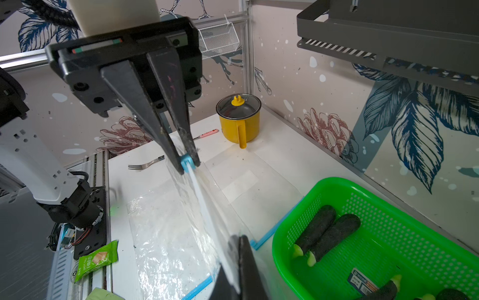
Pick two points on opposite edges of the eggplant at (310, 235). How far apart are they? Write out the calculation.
True span ≈ 15.2 cm
Edge pixels: (293, 258), (333, 207)
Span in the image = √((333 - 293)² + (258 - 207)²) = 65 px
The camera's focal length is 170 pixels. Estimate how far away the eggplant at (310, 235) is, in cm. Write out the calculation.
Depth = focal length × true span / span in the image = 170 × 15.2 / 65 = 39.8 cm
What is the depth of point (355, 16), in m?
0.38
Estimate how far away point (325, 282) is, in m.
0.35
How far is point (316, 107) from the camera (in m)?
0.63
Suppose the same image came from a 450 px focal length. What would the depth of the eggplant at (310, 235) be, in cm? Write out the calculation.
Depth = focal length × true span / span in the image = 450 × 15.2 / 65 = 105.2 cm
